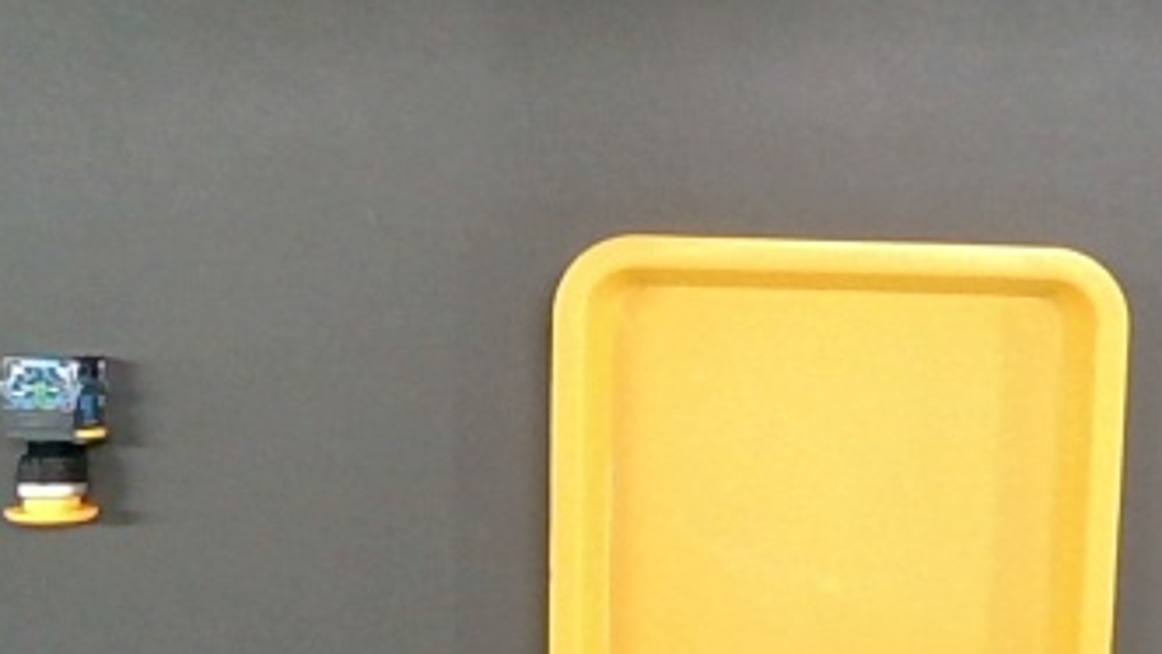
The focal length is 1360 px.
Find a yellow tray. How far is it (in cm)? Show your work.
Location: (834, 452)
Edge pixels: (555, 584), (1111, 591)
Size in the image = √((1111 - 555)² + (591 - 584)²) = 556 px
Physical size ≈ 26.3 cm
Depth = focal length · physical size / size in the image = 1360 · 26.3 / 556 = 64.3 cm
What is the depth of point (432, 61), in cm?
63.5
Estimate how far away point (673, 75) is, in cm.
63.9
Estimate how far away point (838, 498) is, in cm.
66.0
